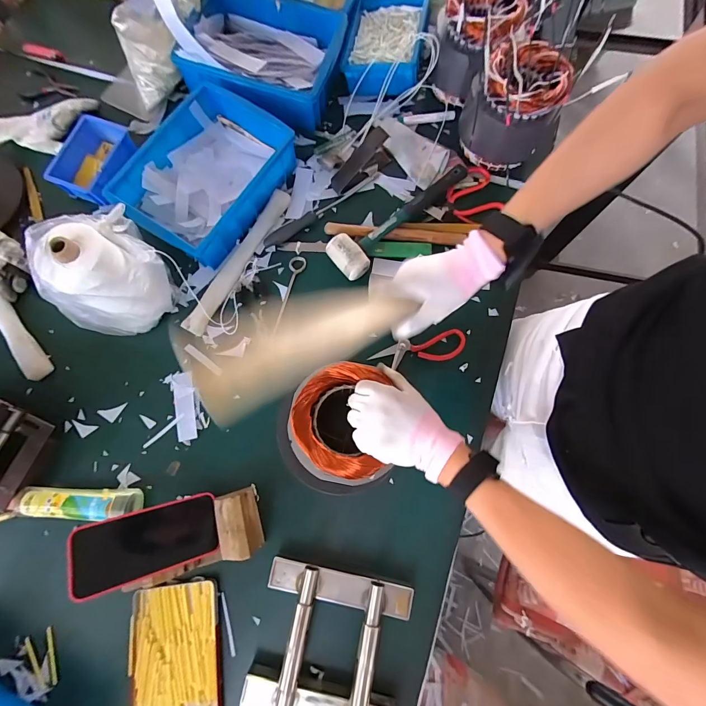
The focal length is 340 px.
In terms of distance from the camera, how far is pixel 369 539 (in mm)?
512

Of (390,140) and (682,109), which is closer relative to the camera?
(682,109)

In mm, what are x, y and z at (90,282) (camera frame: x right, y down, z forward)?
(-330, -88, 433)

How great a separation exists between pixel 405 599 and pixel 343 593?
83mm

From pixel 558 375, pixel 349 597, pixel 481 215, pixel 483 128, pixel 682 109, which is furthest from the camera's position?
pixel 481 215

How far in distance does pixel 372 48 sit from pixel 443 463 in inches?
29.38

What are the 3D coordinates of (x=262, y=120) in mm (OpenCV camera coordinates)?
(-156, -399, 591)

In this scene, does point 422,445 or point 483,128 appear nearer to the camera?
point 422,445

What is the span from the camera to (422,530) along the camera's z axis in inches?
20.03

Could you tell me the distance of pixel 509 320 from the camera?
573mm

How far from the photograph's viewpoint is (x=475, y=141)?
576 millimetres

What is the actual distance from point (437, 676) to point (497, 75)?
4.061ft

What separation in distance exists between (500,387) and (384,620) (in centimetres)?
39.1

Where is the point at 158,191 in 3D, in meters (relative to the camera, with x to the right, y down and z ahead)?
(-0.332, -0.274, 0.585)

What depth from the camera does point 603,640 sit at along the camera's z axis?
0.831ft

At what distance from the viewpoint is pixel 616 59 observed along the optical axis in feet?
4.40

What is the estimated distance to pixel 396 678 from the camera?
1.503ft

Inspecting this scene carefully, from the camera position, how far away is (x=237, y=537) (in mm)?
454

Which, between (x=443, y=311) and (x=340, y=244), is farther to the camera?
(x=340, y=244)

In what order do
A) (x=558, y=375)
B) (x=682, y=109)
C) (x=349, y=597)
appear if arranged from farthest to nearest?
1. (x=349, y=597)
2. (x=558, y=375)
3. (x=682, y=109)

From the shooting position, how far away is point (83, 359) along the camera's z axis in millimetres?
572

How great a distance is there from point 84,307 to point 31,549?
0.37m

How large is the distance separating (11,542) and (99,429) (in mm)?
197
